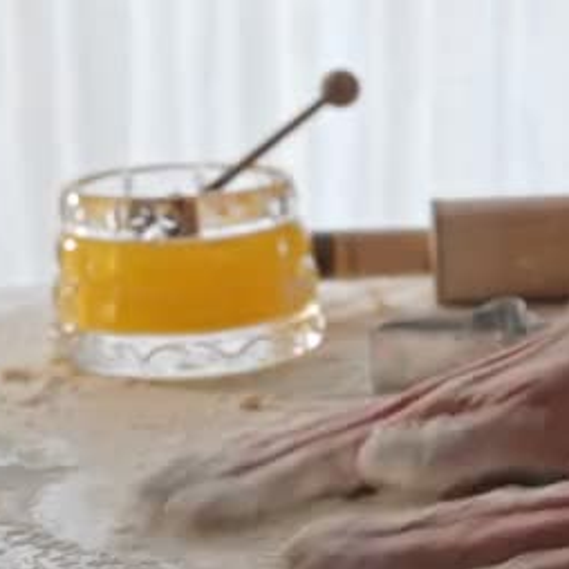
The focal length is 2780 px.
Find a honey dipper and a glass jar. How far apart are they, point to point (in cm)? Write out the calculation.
Honey dipper: at (328, 95), depth ≈ 131.2 cm
Glass jar: at (184, 274), depth ≈ 122.8 cm
Offset in the image plane ≈ 10.3 cm
Depth offset = 131.2 - 122.8 = 8.4 cm
Total distance = sqrt(offset in the image plane^2 + depth offset^2) = sqrt(10.3^2 + 8.4^2) = 13.3 cm
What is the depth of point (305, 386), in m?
1.23
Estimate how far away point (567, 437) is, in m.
1.10
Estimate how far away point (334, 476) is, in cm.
109.6
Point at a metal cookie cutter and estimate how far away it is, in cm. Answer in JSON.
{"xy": [444, 341], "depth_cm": 123.1}
